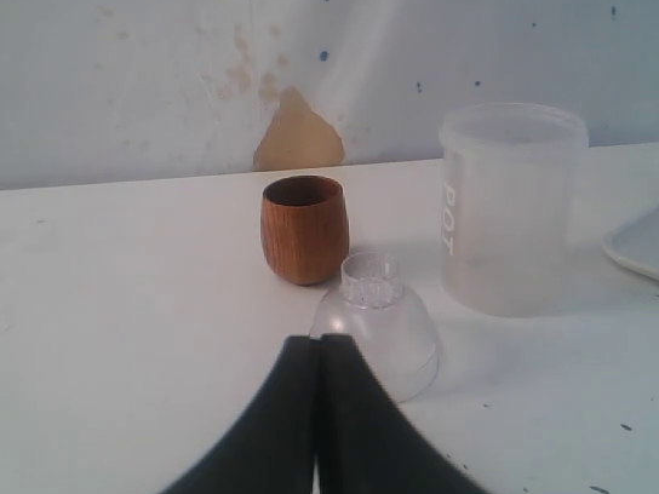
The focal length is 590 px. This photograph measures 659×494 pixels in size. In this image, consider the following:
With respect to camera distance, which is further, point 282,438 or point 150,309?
point 150,309

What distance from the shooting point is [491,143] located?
0.395 m

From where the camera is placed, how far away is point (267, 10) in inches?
23.92

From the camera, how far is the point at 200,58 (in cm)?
62.5

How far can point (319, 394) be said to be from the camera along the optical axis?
3.78 inches

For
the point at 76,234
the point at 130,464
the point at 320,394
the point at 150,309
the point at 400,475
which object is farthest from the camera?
the point at 76,234

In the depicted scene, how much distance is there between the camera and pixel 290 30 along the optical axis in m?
0.622

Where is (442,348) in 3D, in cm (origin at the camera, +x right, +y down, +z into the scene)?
(7.9, 7.0, 42.6)

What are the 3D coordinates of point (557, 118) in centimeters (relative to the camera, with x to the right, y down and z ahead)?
(16.2, -9.2, 42.9)

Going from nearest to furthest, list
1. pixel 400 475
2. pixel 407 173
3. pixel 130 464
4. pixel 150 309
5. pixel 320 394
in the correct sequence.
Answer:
pixel 400 475, pixel 320 394, pixel 130 464, pixel 150 309, pixel 407 173

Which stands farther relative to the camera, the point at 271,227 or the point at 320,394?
the point at 271,227

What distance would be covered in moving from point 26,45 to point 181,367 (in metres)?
0.401

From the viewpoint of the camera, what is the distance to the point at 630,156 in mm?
720

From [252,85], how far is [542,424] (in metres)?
0.451

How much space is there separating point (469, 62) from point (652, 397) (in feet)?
1.368

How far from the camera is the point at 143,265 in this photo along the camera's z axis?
52.7 cm

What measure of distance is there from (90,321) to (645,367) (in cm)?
39.1

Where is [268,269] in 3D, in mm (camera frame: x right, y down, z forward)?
(-53, 19, 518)

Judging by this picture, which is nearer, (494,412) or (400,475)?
(400,475)

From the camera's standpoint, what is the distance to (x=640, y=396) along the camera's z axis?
381mm

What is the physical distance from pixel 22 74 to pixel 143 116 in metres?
0.127

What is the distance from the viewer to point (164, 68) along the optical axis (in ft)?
2.050

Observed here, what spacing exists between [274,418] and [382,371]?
289 millimetres
